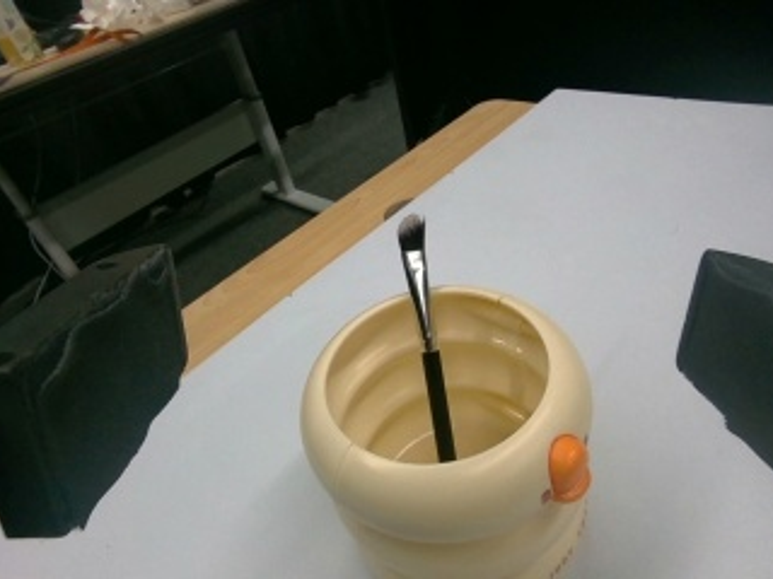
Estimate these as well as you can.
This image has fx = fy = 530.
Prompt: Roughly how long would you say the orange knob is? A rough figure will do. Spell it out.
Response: two centimetres

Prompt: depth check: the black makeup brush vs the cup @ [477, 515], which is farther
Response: the black makeup brush

